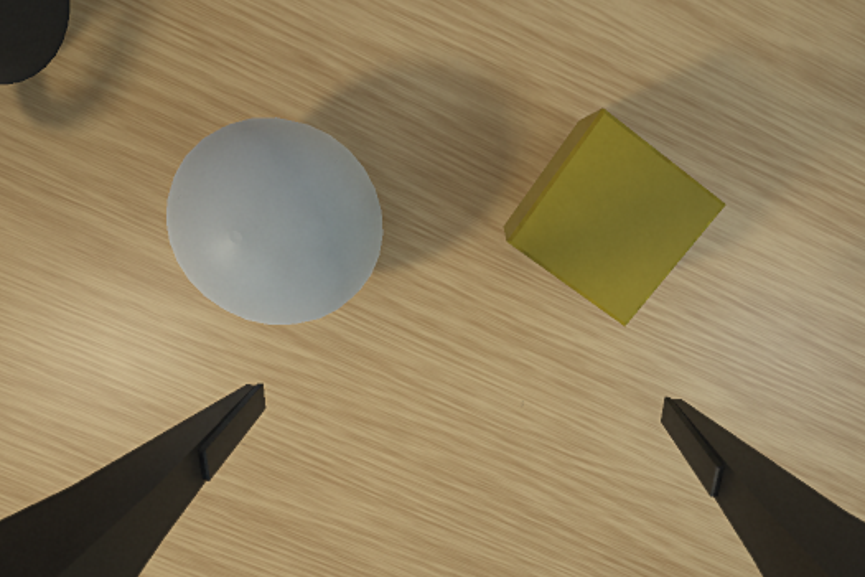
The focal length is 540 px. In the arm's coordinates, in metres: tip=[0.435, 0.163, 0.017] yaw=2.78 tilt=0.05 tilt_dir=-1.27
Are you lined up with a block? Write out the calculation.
Block: pixel (610, 216)
Spot straight below the gripper: (473, 325)
Offset right in the picture ≈ 0.041 m
Offset up in the picture ≈ 0.049 m
Picture right, in the arm's axes = (cos(yaw), sin(yaw)) = (cos(2.78), sin(2.78)) = (-0.935, 0.354)
Picture up, in the arm's axes = (-sin(yaw), cos(yaw)) = (-0.354, -0.935)
Move = offset right × picture right + offset up × picture up = 0.041 × (-0.935, 0.354) + 0.049 × (-0.354, -0.935) = (-0.056, -0.031) m
Target = tip + move = (0.435, 0.163) + (-0.056, -0.031) = (0.379, 0.132) m
Length of the move = √((-0.056)² + (-0.031)²) = 0.064 m
Lined up (within 0.02 m)? 0.064 ≥ 0.02, so no
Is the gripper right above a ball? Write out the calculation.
Ball: pixel (274, 221)
Spot straight below the gripper: (473, 325)
Offset right in the picture ≈ -0.054 m
Offset up in the picture ≈ 0.046 m
Picture right, in the arm's axes = (cos(yaw), sin(yaw)) = (cos(2.78), sin(2.78)) = (-0.935, 0.354)
Picture up, in the arm's axes = (-sin(yaw), cos(yaw)) = (-0.354, -0.935)
Move = offset right × picture right + offset up × picture up = -0.054 × (-0.935, 0.354) + 0.046 × (-0.354, -0.935) = (0.034, -0.062) m
Target = tip + move = (0.435, 0.163) + (0.034, -0.062) = (0.469, 0.101) m
Length of the move = √(0.034² + (-0.062)²) = 0.071 m
Lined up (within 0.02 m)? 0.071 ≥ 0.02, so no
